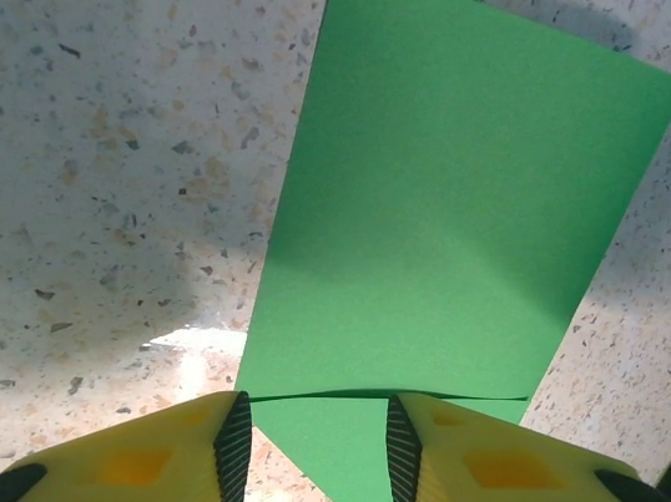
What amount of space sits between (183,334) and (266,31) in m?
0.065

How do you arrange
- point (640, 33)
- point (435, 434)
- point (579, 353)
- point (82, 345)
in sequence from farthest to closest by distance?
point (579, 353)
point (640, 33)
point (82, 345)
point (435, 434)

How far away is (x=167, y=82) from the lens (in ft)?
0.279

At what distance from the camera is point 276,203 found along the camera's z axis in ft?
0.344

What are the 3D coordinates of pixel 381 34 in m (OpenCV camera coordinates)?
(0.010, -0.046, 0.102)

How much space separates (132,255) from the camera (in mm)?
94

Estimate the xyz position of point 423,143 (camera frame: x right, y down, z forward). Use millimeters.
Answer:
(21, -26, 118)

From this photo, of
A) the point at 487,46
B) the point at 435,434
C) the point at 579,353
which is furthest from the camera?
the point at 579,353

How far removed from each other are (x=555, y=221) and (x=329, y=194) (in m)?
0.080

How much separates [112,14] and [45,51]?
0.012m

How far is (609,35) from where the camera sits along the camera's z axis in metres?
0.136

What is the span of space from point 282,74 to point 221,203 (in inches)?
1.13

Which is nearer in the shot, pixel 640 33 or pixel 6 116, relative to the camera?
pixel 6 116

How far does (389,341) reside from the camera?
0.450 ft

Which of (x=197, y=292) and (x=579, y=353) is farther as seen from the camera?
(x=579, y=353)

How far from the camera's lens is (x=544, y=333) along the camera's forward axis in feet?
0.566

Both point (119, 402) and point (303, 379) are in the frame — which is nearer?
point (119, 402)

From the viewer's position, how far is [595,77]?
0.137 m

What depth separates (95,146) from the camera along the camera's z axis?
0.273ft

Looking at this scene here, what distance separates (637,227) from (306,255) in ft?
0.444

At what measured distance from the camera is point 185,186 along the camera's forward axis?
0.308 ft

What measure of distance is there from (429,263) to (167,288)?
6.9 centimetres

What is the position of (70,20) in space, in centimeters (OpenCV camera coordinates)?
(-4.3, -3.7, 7.4)
